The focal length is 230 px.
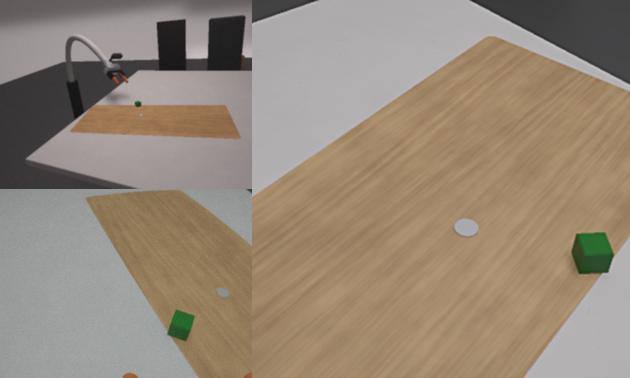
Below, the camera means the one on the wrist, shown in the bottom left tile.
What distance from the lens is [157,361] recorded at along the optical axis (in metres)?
0.25

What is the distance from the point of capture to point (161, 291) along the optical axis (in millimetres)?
328

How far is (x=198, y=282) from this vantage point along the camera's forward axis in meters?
0.34

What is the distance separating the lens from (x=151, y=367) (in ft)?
0.80

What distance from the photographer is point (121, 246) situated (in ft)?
1.32

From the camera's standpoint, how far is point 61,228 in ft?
1.44

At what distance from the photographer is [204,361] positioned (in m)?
0.25

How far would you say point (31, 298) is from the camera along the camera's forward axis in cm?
30.9

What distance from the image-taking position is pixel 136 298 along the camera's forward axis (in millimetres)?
317
